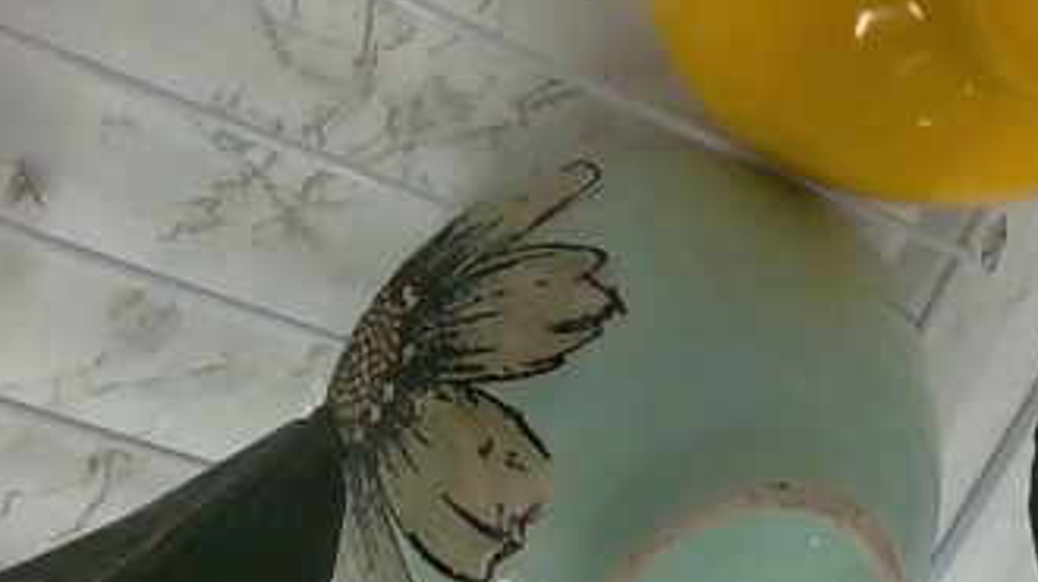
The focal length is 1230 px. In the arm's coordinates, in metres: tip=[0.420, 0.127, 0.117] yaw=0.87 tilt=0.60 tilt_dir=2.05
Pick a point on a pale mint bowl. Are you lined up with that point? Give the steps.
Pale mint bowl: pixel (630, 401)
Going straight down, the gripper lands at: (620, 342)
Gap right in the image ≈ 0.000 m
Gap up in the image ≈ -0.008 m
Image right, in the arm's axes = (cos(yaw), sin(yaw)) = (cos(0.87), sin(0.87)) = (0.645, 0.764)
Image up, in the arm's axes = (-sin(yaw), cos(yaw)) = (-0.764, 0.645)
Move = gap right × image right + gap up × image up = 0.000 × (0.645, 0.764) + (-0.008) × (-0.764, 0.645) = (0.006, -0.005) m
Target = tip + move = (0.420, 0.127) + (0.006, -0.005) = (0.426, 0.122) m
Length of the move = √(0.006² + (-0.005)²) = 0.008 m
Lined up (within 0.02 m)? 0.008 < 0.02, so yes
